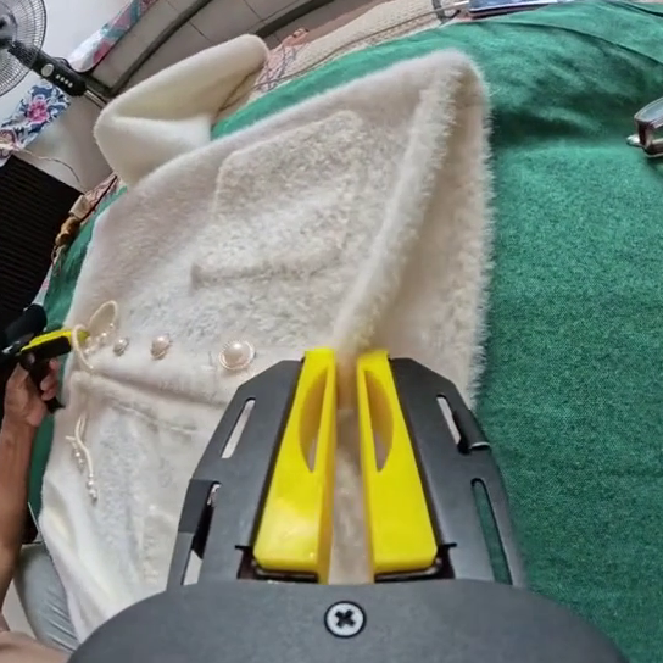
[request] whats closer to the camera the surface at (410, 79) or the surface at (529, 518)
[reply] surface at (529, 518)
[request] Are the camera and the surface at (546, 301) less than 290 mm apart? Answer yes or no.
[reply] Yes
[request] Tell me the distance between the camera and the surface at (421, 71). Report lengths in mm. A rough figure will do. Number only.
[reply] 184
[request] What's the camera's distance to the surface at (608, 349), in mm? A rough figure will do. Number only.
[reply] 122
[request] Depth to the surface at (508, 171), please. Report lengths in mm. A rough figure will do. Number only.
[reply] 182
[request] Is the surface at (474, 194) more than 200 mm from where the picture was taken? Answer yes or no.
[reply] No
